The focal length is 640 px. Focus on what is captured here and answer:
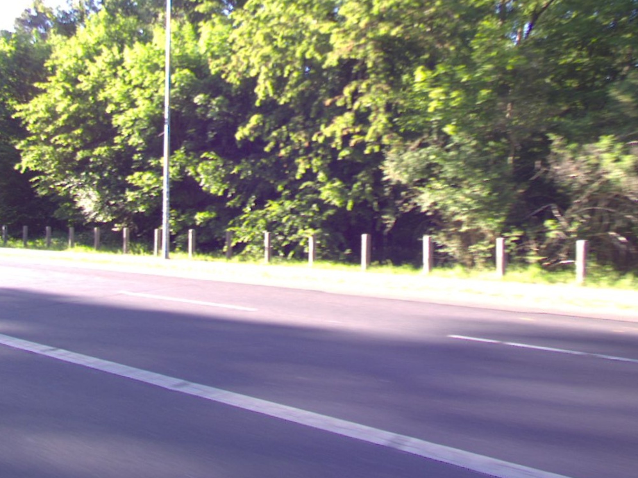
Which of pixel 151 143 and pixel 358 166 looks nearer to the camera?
pixel 358 166

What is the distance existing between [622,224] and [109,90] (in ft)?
59.0

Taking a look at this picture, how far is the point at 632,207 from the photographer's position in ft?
50.2

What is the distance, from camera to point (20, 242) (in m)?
29.1

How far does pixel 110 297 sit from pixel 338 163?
11.3 metres

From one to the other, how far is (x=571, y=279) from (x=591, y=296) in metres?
2.95

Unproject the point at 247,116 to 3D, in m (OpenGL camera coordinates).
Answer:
(-2.28, 3.79, -20.07)

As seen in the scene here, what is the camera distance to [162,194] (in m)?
22.1

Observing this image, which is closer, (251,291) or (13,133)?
(251,291)

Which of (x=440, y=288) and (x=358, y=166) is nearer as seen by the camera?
(x=440, y=288)

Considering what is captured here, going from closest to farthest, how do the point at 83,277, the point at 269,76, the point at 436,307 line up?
1. the point at 436,307
2. the point at 83,277
3. the point at 269,76

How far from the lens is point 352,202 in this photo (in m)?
17.7

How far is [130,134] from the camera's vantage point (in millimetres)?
20872

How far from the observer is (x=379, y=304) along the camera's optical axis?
32.1 feet

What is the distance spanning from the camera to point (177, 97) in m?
20.0

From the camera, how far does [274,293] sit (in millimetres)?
10860

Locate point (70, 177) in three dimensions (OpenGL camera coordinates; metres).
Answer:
(-9.45, 2.26, -23.53)

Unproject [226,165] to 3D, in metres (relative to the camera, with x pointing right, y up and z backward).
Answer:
(-3.04, 2.33, -20.66)

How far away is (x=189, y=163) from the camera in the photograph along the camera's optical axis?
20.7 m

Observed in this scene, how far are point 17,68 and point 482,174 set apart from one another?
25511 mm

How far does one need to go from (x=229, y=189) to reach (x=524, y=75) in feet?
30.2

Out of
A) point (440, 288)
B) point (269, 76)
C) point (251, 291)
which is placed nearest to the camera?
point (251, 291)

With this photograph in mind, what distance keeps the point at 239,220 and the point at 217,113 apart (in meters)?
3.55
